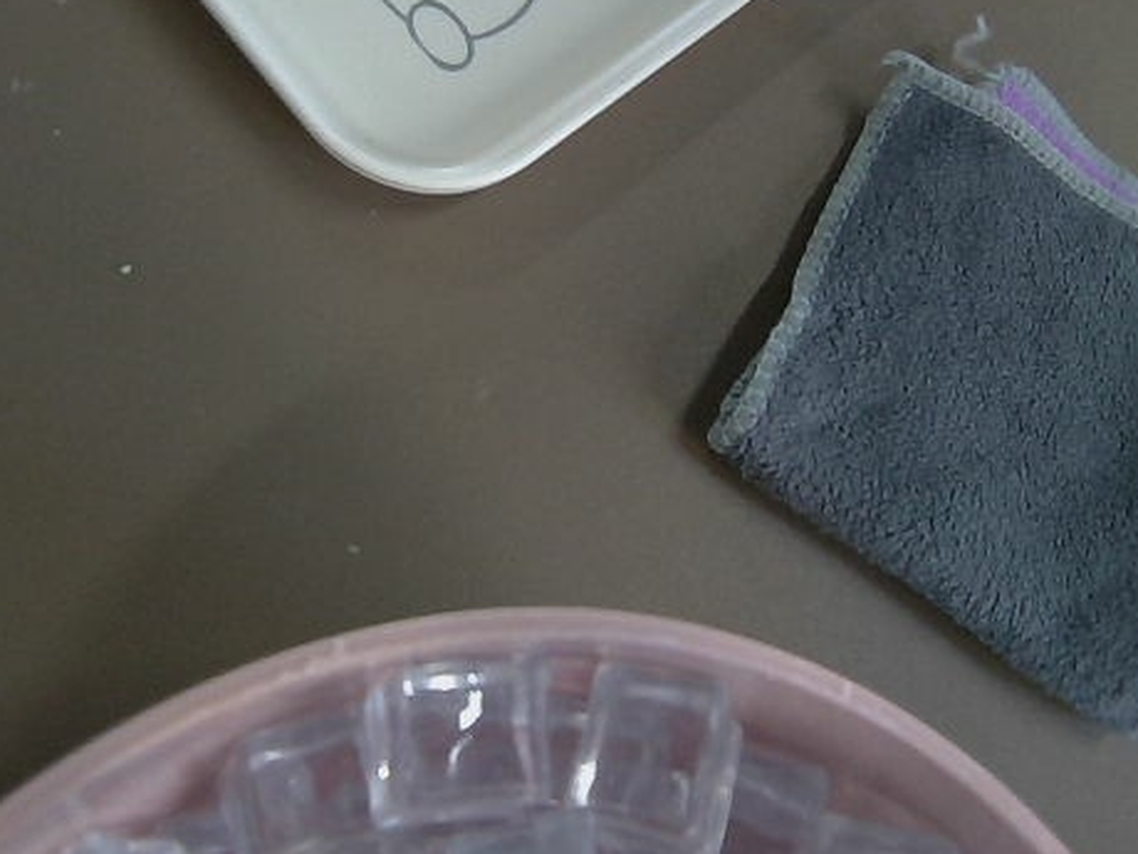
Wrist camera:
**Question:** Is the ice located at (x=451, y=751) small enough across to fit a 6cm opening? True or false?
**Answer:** true

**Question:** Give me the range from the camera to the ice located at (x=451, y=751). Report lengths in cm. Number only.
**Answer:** 17.1

